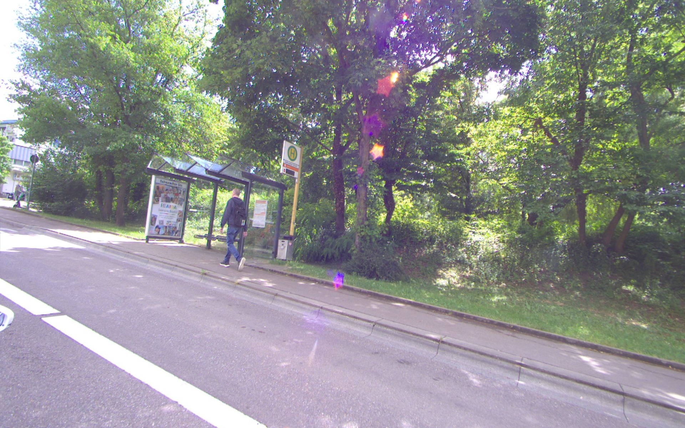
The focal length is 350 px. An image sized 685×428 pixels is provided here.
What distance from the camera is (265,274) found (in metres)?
8.44

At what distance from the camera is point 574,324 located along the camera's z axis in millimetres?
6790

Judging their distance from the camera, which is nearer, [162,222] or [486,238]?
[162,222]

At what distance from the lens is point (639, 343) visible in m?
5.99

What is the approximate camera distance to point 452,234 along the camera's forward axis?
1390cm

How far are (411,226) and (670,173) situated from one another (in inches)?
326

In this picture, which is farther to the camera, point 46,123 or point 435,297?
point 46,123

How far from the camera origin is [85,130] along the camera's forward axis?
14.6 meters

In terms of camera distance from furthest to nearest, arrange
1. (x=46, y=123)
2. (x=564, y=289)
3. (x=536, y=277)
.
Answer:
(x=46, y=123), (x=536, y=277), (x=564, y=289)

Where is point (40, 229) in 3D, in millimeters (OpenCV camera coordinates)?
(-10064, 201, 11664)

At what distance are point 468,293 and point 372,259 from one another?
9.16ft

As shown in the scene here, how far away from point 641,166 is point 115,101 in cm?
1998

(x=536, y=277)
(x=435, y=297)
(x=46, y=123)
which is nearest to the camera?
(x=435, y=297)

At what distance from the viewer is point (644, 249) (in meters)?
10.9

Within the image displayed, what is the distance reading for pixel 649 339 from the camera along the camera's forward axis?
640cm

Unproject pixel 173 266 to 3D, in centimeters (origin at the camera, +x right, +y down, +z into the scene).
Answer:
(-385, 93, 793)

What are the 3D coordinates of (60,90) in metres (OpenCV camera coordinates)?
(-13.33, -6.02, 16.53)

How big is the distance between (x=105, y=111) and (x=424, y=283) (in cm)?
1562

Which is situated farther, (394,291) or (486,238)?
(486,238)

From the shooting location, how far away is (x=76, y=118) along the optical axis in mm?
14343

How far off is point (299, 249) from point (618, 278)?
32.7 feet

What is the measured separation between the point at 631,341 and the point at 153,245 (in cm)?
1215

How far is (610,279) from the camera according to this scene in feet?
34.0
